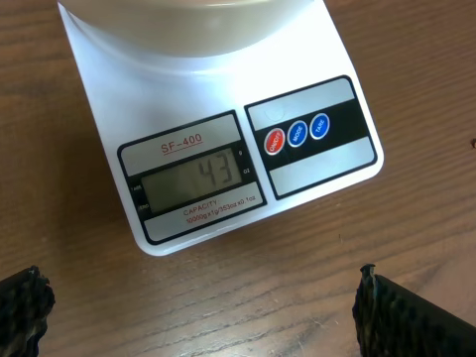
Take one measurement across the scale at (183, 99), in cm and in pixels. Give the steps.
True size: about 14.6 cm
Opposite edges: (99, 134), (345, 52)
Size in the image = sqrt((345 - 99)^2 + (134 - 52)^2) = 259 px
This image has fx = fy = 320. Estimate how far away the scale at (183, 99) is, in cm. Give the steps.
Distance from the camera = focal length * true size / size in the image = 320 * 14.6 / 259 = 18.0 cm
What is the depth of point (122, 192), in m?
0.166
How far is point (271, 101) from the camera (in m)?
0.178
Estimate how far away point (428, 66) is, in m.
0.218
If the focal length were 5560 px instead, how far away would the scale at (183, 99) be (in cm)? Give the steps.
Distance from the camera = focal length * true size / size in the image = 5560 * 14.6 / 259 = 313.4 cm
